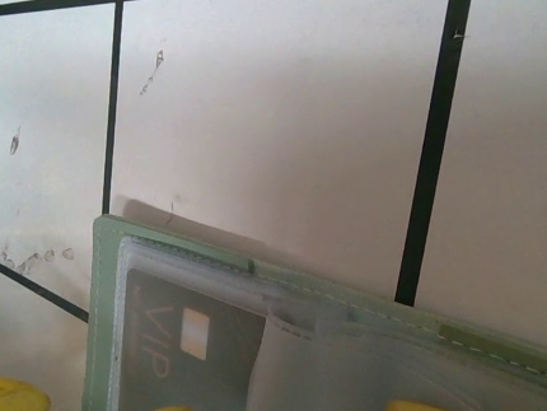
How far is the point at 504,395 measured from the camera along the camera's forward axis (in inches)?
3.15

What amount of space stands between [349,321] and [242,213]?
0.127 feet

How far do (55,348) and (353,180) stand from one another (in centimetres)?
13.5

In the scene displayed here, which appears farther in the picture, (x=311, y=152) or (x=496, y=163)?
(x=311, y=152)

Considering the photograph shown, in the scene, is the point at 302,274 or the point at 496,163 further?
the point at 302,274

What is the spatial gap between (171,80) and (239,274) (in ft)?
0.186

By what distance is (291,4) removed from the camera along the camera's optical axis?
11.0cm

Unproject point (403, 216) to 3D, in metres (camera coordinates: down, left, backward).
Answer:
(0.002, -0.024, -0.094)

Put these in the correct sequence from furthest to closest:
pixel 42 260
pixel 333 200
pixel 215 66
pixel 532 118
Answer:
1. pixel 42 260
2. pixel 215 66
3. pixel 333 200
4. pixel 532 118

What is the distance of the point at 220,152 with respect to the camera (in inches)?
4.88

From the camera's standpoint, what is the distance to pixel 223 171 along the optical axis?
123 mm

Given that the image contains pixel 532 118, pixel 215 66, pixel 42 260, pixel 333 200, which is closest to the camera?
pixel 532 118

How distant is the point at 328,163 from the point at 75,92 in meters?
0.099

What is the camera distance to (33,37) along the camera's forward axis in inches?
7.07

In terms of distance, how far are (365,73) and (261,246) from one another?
1.73 inches

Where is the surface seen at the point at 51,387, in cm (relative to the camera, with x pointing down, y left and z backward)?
(6.8, 8.3, -18.2)

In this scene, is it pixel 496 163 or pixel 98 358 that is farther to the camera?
pixel 98 358

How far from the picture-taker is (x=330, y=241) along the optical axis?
10.4 cm

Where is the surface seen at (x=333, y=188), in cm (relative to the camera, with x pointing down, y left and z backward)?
(-0.3, -1.2, -10.4)

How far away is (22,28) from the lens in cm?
18.5

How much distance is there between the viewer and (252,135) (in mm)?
117

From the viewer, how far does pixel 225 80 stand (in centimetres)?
12.2
